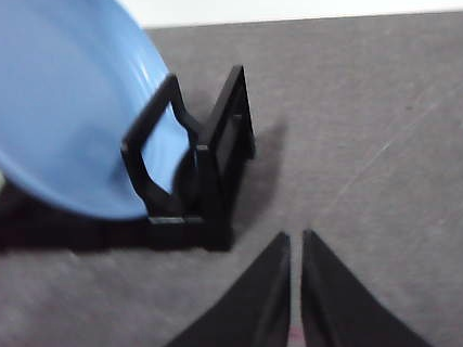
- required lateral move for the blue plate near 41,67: Left.
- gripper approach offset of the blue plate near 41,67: 21.2 cm.
